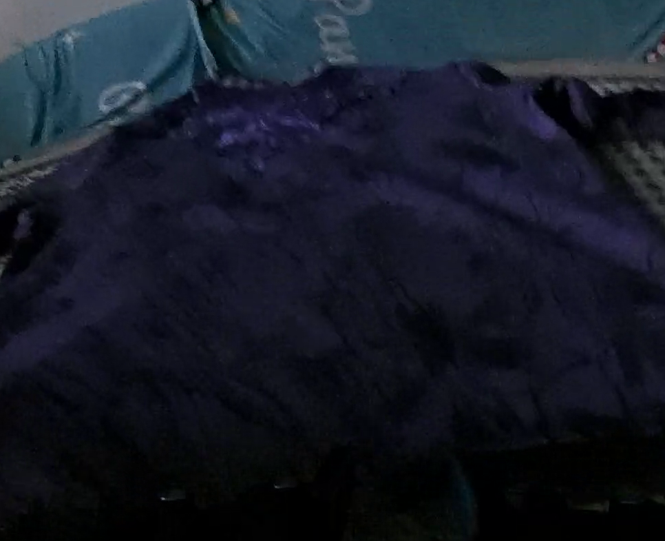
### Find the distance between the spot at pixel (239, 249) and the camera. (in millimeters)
305 mm.

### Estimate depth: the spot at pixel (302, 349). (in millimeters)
228 mm.

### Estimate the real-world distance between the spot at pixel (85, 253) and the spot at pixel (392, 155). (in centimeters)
23.9 cm.

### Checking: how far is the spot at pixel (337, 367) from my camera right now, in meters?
0.214 m.

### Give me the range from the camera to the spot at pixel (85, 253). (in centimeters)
35.2 cm.

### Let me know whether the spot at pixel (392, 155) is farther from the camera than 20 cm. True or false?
True.

